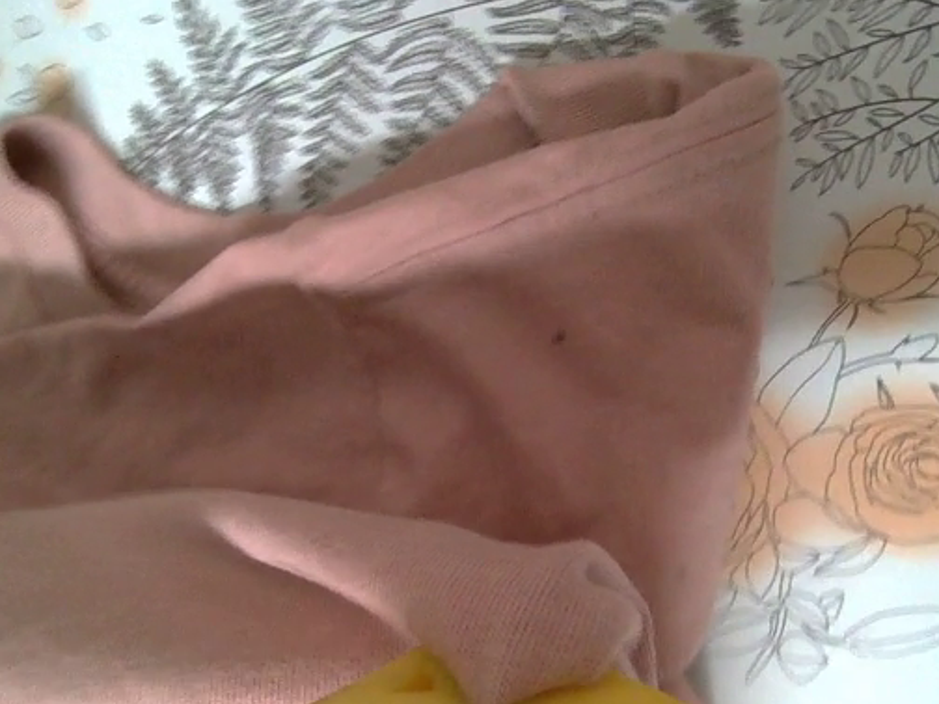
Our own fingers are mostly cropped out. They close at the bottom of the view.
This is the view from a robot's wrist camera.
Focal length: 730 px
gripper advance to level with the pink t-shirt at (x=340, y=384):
3.2 inches.
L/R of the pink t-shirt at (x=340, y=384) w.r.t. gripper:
Left.
